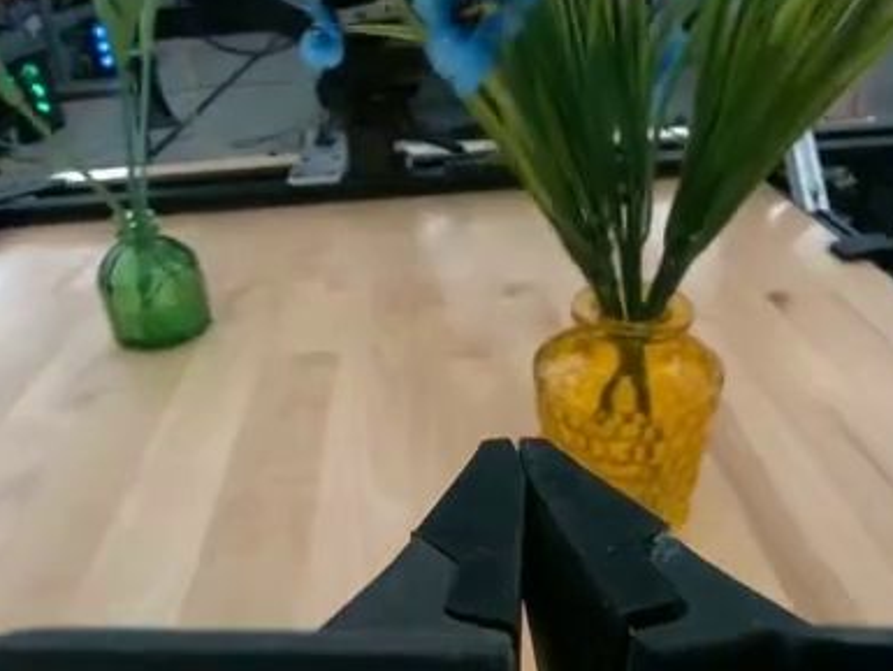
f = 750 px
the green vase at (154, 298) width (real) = 6.3cm.
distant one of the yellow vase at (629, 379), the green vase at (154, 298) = The green vase.
